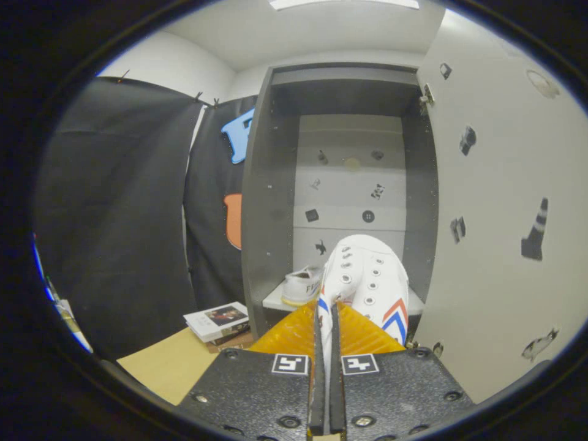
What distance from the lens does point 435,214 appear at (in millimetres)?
318

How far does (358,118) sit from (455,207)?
502 millimetres

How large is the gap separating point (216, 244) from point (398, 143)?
917mm

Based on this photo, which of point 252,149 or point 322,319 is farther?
point 252,149

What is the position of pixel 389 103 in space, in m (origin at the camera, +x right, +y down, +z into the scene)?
(0.269, -0.411, 0.436)

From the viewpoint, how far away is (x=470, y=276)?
17.2 cm

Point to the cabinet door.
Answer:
[512,215]

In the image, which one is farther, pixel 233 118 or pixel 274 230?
pixel 233 118

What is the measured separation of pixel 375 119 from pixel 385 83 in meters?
0.213

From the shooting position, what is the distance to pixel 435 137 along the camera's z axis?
281 millimetres

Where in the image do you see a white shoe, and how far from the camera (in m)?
(299,285), 0.361 m

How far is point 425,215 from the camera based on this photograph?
0.369 metres

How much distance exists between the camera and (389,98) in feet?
1.345

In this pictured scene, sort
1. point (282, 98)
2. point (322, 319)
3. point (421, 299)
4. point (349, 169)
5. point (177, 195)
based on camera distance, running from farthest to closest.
point (177, 195)
point (349, 169)
point (282, 98)
point (421, 299)
point (322, 319)

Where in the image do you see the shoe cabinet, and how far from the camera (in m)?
(264, 202), 0.421 m

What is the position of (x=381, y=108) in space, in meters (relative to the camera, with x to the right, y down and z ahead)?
(0.261, -0.414, 0.480)

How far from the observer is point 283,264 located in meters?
0.518

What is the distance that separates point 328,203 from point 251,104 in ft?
2.849

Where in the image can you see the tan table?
(166, 367)

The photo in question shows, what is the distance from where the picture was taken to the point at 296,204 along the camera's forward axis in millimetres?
619

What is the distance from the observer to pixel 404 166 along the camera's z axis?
0.524 metres
